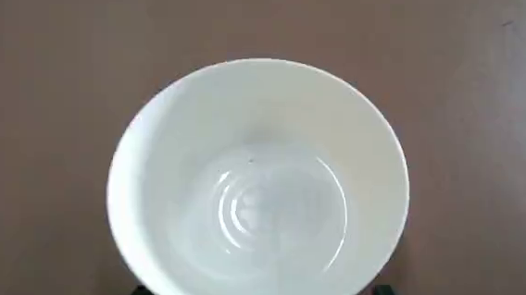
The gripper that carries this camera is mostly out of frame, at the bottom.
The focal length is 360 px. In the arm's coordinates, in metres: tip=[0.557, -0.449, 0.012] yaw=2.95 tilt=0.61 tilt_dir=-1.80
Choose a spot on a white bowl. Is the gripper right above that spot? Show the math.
White bowl: pixel (258, 196)
Where the gripper would land: (268, 287)
Error right in the picture ≈ -0.007 m
Error up in the picture ≈ 0.047 m
Picture right, in the arm's axes = (cos(yaw), sin(yaw)) = (cos(2.95), sin(2.95)) = (-0.982, 0.190)
Picture up, in the arm's axes = (-sin(yaw), cos(yaw)) = (-0.190, -0.982)
Move = error right × picture right + error up × picture up = -0.007 × (-0.982, 0.190) + 0.047 × (-0.190, -0.982) = (-0.002, -0.047) m
Target = tip + move = (0.557, -0.449) + (-0.002, -0.047) = (0.555, -0.496) m
Distance to move = √((-0.002)² + (-0.047)²) = 0.047 m
Lined up (within 0.02 m)? 0.047 ≥ 0.02, so no
